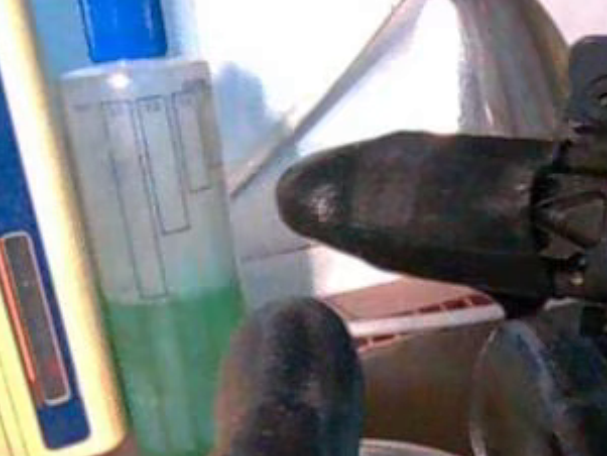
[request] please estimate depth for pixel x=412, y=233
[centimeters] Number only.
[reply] 16.8
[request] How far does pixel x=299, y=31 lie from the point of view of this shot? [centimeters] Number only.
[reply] 53.4
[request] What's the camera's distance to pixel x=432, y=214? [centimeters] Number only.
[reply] 16.5
